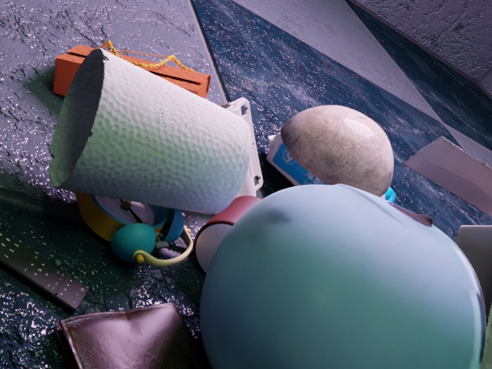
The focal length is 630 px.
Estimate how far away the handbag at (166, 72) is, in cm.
79.0
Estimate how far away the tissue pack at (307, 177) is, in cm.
97.8
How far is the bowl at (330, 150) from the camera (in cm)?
92.7
